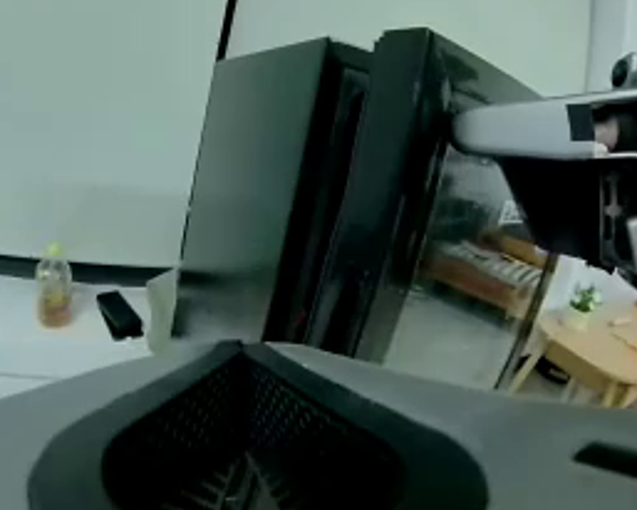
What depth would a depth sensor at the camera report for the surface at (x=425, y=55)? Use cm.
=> 17.6
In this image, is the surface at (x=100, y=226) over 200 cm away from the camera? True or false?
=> false
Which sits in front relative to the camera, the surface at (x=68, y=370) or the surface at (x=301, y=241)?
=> surface at (x=301, y=241)
